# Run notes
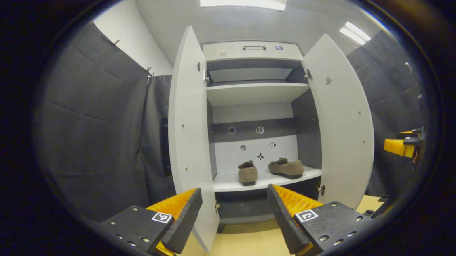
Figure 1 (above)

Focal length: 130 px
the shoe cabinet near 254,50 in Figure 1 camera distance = 20.9in
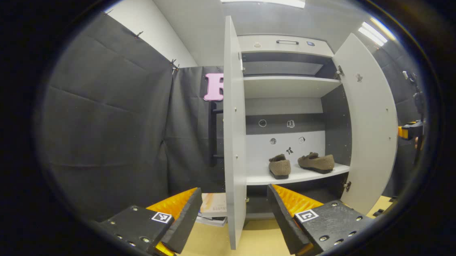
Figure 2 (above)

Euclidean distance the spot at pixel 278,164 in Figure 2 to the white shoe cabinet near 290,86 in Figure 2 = 16.7in
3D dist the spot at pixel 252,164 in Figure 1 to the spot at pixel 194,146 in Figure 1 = 14.5in
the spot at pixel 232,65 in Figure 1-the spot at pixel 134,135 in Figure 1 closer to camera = The spot at pixel 232,65 in Figure 1
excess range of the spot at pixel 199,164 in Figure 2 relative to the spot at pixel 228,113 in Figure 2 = 32.9in
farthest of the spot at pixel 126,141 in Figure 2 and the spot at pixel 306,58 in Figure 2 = The spot at pixel 126,141 in Figure 2
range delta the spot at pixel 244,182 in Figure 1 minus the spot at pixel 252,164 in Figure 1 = -4.8in
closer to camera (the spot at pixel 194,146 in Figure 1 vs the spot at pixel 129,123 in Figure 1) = The spot at pixel 194,146 in Figure 1
